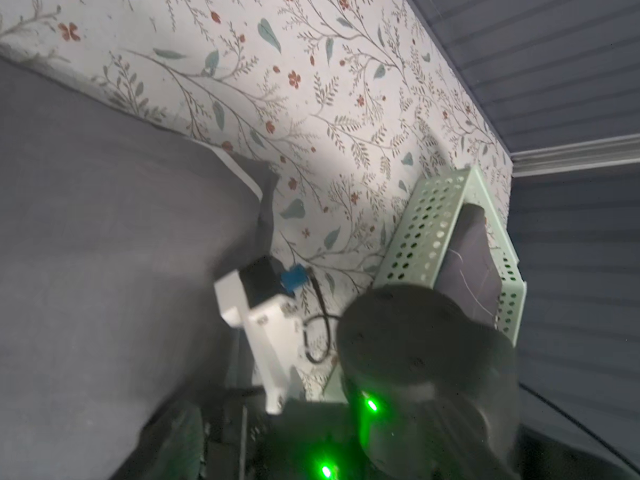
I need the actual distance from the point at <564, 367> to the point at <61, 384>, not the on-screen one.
77.6 centimetres.

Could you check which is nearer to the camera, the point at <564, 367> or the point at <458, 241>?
The point at <458, 241>.

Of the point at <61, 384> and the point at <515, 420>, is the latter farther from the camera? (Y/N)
N.

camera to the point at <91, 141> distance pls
22.8 centimetres.

